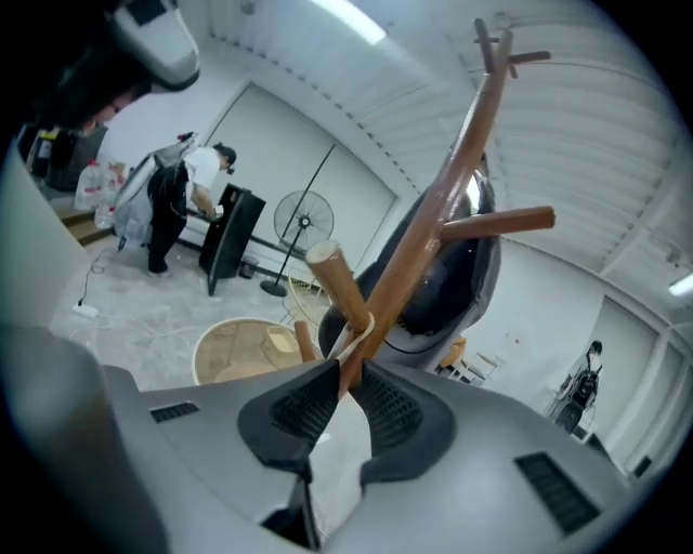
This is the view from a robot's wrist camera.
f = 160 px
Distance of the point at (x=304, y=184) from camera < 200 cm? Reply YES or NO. NO
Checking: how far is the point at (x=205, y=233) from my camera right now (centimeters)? 243.2 cm
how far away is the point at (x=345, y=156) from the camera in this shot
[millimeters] 3194 mm
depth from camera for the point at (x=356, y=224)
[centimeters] 416.9 cm
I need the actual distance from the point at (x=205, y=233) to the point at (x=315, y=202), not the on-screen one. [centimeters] 220.4 cm
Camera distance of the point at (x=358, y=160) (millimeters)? 3366 mm
